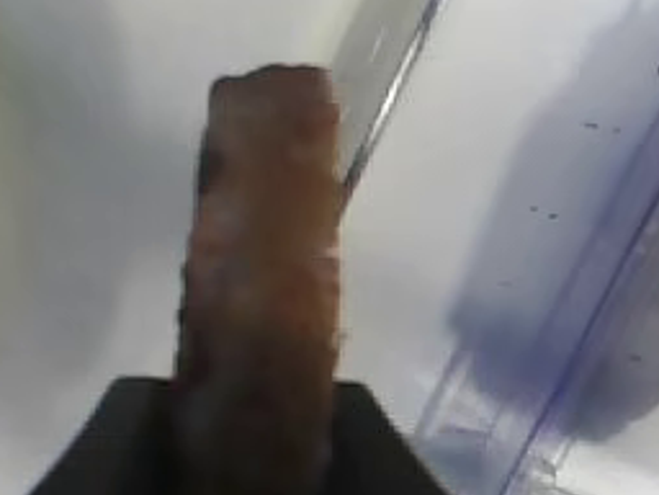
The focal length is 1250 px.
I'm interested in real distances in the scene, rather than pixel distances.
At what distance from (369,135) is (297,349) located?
6.30 inches

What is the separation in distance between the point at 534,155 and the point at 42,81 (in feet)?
0.34

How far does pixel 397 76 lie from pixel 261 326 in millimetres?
160

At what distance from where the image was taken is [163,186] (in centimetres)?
26.5

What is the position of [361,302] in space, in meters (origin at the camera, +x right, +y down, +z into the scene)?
(0.007, 0.012, 0.267)

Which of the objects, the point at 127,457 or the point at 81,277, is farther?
the point at 81,277

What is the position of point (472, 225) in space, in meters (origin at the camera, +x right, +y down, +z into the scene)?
(0.029, -0.005, 0.261)

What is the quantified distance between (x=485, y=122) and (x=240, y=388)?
16.4 centimetres

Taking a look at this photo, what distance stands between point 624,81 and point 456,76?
33 millimetres

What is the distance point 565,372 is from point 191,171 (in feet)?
0.29

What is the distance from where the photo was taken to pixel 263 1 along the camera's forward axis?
25.4 cm

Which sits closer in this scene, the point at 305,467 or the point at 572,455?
the point at 305,467

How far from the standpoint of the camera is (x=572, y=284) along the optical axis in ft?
0.86

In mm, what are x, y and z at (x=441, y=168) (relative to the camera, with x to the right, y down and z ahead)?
(23, -16, 259)

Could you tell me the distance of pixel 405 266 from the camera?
0.868 ft

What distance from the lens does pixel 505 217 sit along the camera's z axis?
0.853ft

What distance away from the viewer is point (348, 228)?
0.867 ft

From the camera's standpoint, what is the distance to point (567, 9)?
25.0cm

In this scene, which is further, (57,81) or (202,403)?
(57,81)

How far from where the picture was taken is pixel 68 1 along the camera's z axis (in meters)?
0.26

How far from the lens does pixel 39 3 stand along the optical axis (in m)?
0.26
